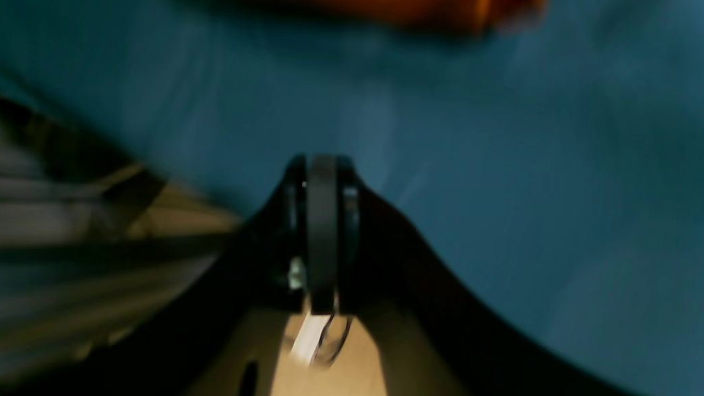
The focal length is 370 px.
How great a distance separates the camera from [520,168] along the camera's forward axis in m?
0.176

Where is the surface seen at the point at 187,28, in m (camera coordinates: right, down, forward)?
(-0.109, -0.113, 0.240)

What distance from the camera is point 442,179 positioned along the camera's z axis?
18.6 cm

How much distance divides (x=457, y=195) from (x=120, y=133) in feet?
0.759

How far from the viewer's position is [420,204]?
0.619 ft

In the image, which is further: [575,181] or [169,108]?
[169,108]

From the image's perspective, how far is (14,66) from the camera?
11.72 inches

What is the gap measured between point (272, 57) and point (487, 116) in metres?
0.127

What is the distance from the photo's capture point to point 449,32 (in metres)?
0.190

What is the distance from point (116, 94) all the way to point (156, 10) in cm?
6.6

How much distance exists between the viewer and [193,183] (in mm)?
231

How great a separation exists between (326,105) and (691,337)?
0.625ft

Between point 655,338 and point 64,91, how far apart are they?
1.294 ft

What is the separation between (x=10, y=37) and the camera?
0.989 feet

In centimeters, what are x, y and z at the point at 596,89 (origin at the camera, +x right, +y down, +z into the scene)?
(10.8, -4.8, 17.0)

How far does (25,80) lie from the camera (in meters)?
0.294

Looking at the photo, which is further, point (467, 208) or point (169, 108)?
point (169, 108)

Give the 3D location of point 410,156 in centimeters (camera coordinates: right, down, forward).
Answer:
(2.9, -2.1, 19.2)

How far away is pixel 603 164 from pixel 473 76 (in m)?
0.069

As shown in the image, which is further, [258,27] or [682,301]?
[258,27]

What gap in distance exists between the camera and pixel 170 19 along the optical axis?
0.806ft
